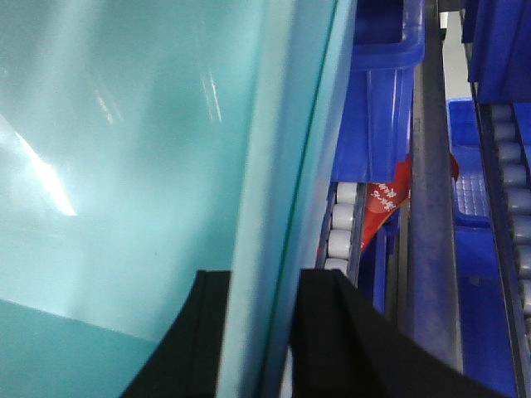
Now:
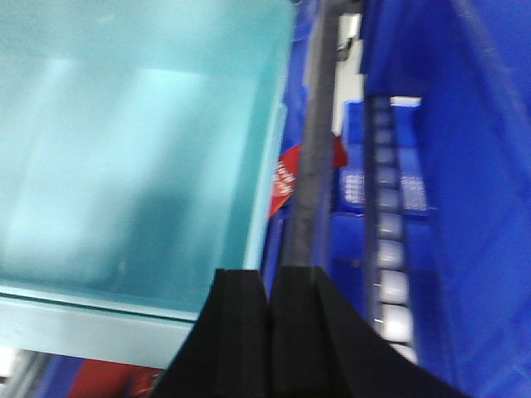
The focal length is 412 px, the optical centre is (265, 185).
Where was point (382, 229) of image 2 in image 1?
[523, 267]
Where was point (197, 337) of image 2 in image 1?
on the gripper
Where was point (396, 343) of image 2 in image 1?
out of view
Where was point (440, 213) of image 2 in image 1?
out of view
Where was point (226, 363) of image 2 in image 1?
on the gripper
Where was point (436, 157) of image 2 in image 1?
out of view
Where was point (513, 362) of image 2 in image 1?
out of view
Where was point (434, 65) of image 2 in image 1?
out of view
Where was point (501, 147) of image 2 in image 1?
out of view
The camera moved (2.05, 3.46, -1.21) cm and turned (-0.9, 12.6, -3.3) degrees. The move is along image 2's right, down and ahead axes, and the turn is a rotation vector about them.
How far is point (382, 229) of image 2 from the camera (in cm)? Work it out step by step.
Match in image 1: (523, 267)
Lens distortion: small
Without the rotation = (523, 267) rotated by (0.9, -12.6, 3.3) degrees = (406, 263)
Shift in y = 263 - 229 = 34 px
Pixels from centre = 263 - 185 = 78 px
Depth = (focal length * move down - pixels from centre * move ahead) / shift = (412 * 3.46 - 78 * (-1.21)) / 34 = (1425.52 - (-94.38)) / 34 = 1519.9 / 34 = 44.7 cm
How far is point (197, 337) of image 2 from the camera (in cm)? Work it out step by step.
Match in image 1: it moves with the camera, so can't triangulate
Estimated depth ≈ 8.2 cm
